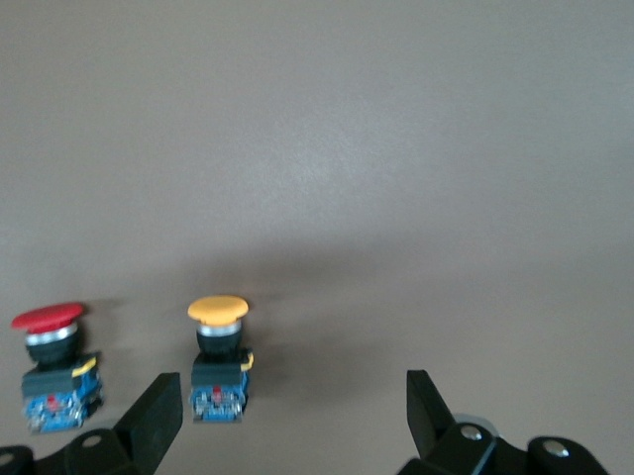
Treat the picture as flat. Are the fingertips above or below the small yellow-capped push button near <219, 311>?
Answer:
Below.
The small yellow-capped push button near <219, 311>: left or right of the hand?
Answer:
Left.
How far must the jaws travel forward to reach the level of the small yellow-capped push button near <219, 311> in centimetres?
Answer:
About 8.4 cm.
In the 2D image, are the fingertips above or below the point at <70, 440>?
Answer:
Above.
